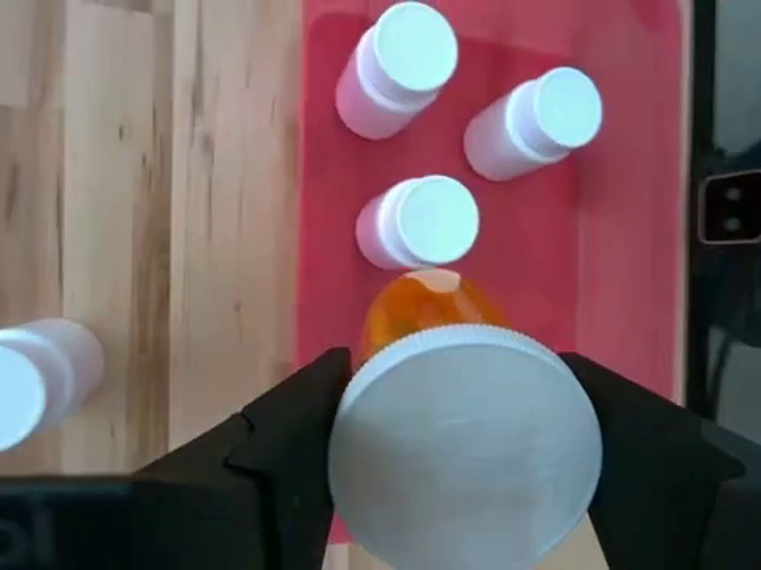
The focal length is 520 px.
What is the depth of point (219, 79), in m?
0.247
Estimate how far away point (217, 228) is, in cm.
24.8
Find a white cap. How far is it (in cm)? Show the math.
Position in the image: (465, 437)
Edges: (330, 447), (600, 447)
Size in the image = 600 − 330 = 270 px
True size ≈ 4.4 cm
Depth = focal length × true size / size in the image = 520 × 4.4 / 270 = 8.5 cm
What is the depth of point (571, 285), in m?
0.313
